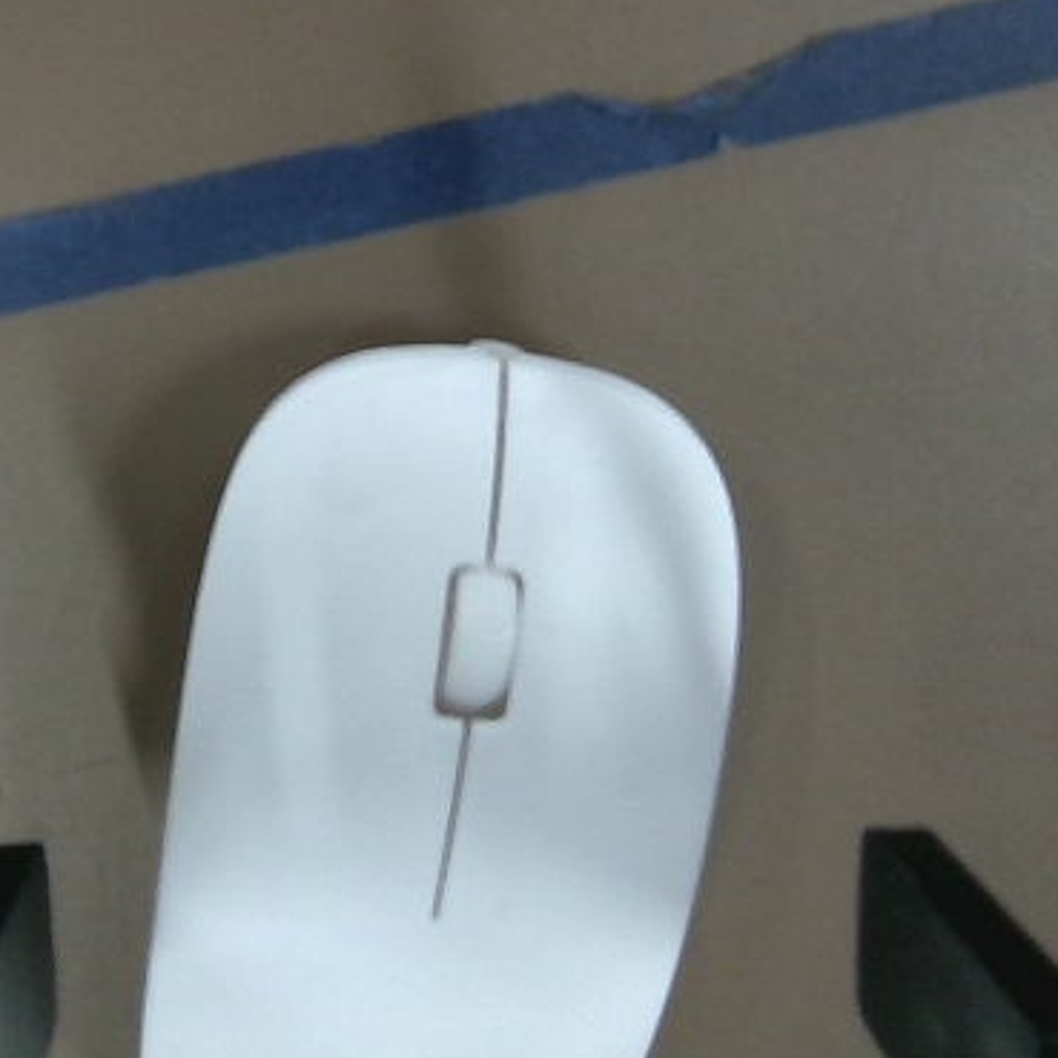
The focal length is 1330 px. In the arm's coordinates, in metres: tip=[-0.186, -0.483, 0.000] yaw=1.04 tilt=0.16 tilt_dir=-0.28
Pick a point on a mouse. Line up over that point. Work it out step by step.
Mouse: pixel (460, 678)
Spot straight below the gripper: (448, 873)
Error right in the picture ~ -0.001 m
Error up in the picture ~ 0.034 m
Picture right, in the arm's axes = (cos(yaw), sin(yaw)) = (cos(1.04), sin(1.04)) = (0.506, 0.862)
Picture up, in the arm's axes = (-sin(yaw), cos(yaw)) = (-0.862, 0.506)
Move = error right * picture right + error up * picture up = -0.001 * (0.506, 0.862) + 0.034 * (-0.862, 0.506) = (-0.030, 0.016) m
Goal = tip + move = (-0.186, -0.483) + (-0.030, 0.016) = (-0.216, -0.467) m
Length of the move = sqrt((-0.030)**2 + 0.016**2) = 0.034 m
Lined up already (within 0.02 m)? 0.034 >= 0.02, so no
